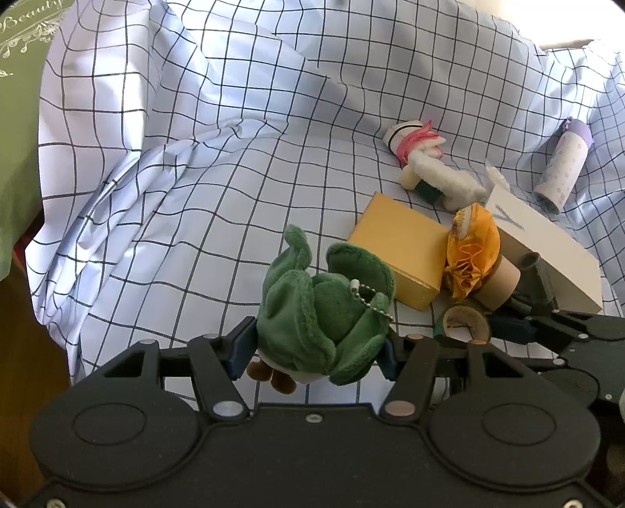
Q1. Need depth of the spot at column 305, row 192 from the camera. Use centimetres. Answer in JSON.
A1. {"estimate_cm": 31.7}

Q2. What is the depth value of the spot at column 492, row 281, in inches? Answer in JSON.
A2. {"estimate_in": 8.6}

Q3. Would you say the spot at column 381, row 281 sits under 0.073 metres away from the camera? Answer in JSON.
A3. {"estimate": false}

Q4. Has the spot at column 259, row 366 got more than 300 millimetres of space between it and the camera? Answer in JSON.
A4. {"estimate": false}

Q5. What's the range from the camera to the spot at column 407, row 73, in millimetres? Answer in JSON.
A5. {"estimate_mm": 356}

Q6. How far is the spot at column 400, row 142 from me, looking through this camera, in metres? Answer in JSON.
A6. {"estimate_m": 0.373}

